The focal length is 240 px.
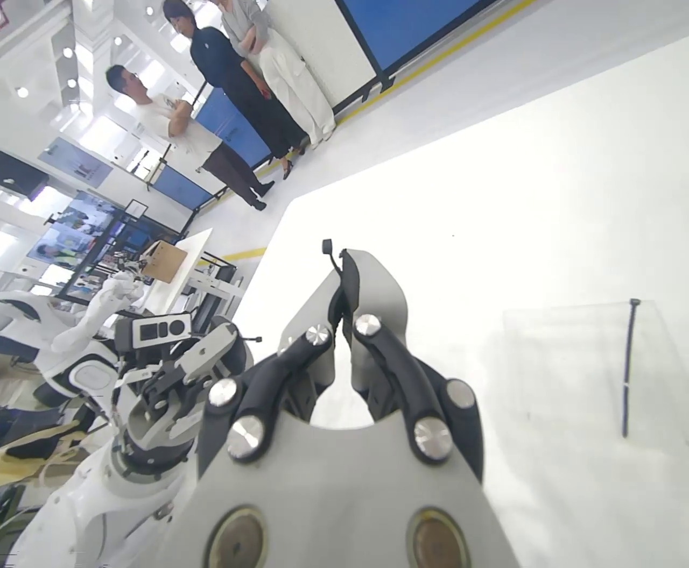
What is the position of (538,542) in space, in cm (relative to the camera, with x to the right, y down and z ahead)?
(13.0, 20.6, 17.6)

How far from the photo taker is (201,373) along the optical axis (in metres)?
0.207

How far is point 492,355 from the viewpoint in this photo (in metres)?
0.251

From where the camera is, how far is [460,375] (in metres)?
0.262

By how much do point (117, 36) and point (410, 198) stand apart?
5263 mm

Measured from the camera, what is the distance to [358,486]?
5.0cm

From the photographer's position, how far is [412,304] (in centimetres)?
33.6

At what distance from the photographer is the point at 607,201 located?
0.811 feet

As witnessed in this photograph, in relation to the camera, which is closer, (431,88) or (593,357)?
(593,357)

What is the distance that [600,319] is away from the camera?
213 mm

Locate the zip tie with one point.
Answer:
(327,247)

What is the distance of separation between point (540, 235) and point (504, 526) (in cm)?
27.1

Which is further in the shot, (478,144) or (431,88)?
(431,88)

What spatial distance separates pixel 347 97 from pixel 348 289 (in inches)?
110.48

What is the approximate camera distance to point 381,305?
3.79 inches

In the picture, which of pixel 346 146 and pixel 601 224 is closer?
pixel 601 224

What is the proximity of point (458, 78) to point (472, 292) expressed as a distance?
1944mm

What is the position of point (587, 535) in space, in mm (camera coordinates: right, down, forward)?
(156, 189, 164)
